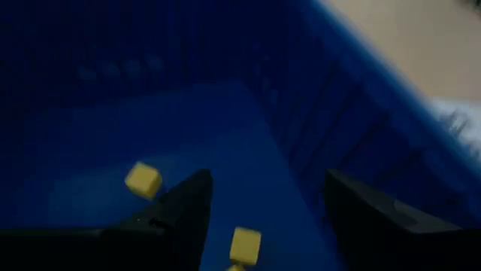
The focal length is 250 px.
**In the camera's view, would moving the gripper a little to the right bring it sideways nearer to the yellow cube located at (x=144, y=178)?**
no

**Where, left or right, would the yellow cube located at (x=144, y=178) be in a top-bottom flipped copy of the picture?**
left

